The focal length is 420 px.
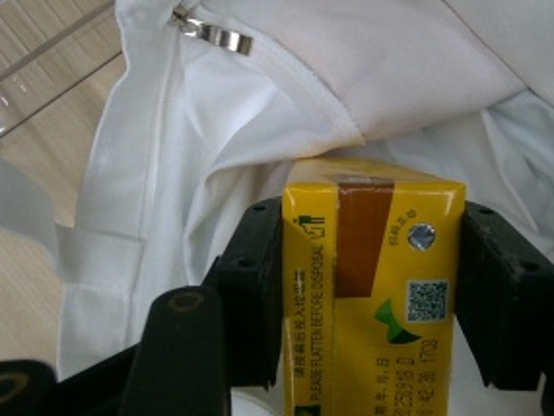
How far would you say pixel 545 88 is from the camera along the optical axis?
16.0 centimetres

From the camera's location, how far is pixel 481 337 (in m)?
0.072

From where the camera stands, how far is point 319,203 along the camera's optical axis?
0.260 ft

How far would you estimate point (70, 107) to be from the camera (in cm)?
21.0

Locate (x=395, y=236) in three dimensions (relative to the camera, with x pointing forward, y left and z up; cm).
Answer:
(7.9, -2.3, -0.5)

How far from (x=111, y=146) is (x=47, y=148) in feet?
0.154

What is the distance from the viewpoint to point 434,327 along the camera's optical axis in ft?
0.266

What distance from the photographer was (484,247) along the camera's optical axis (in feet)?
0.236

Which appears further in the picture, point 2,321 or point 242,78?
point 2,321

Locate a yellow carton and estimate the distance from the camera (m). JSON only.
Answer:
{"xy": [366, 294], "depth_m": 0.081}

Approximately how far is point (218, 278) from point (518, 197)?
165 mm

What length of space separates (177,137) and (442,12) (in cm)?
12.1

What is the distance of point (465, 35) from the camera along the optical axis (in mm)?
163

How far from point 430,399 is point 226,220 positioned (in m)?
0.112

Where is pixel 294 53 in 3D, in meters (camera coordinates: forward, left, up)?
(0.178, -0.008, 0.065)

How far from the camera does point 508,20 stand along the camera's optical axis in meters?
0.149

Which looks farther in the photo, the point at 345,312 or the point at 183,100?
the point at 183,100

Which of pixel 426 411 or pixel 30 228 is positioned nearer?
pixel 426 411
